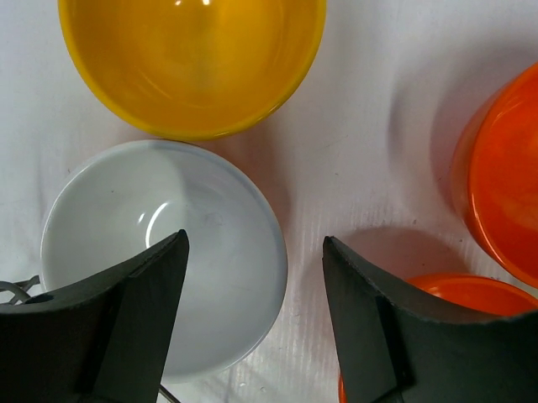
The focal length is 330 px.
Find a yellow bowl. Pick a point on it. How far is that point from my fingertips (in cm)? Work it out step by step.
Where the fingertips would meet: pixel (254, 242), depth ≈ 14.9 cm
Yellow bowl: pixel (186, 69), depth ≈ 17.0 cm
Forward = object depth − fingertip depth = 17.0 − 14.9 = 2.1 cm
Right of the fingertips ≈ -3.7 cm
Down from the fingertips ≈ -8.8 cm
Total distance = √(forward² + right² + down²) = √(2.1² + (-3.7)² + (-8.8)²) = 9.8 cm
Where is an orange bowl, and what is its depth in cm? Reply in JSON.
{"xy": [496, 155], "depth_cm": 17.0}
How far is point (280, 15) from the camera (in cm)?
16.0
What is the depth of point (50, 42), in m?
0.189
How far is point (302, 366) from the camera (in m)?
0.212
